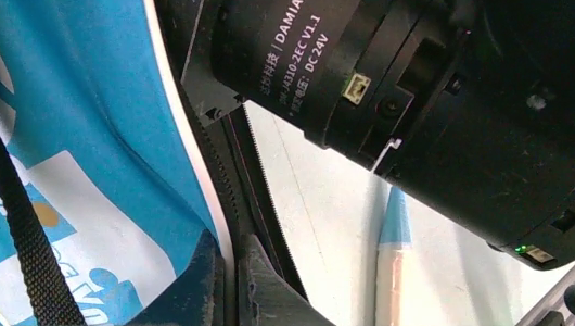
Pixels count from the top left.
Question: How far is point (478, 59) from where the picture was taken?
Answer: 11.1 centimeters or so.

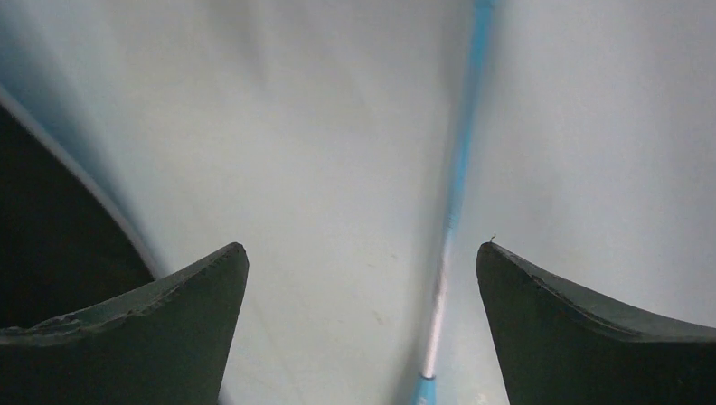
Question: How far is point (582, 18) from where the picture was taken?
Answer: 17.1 centimeters or so.

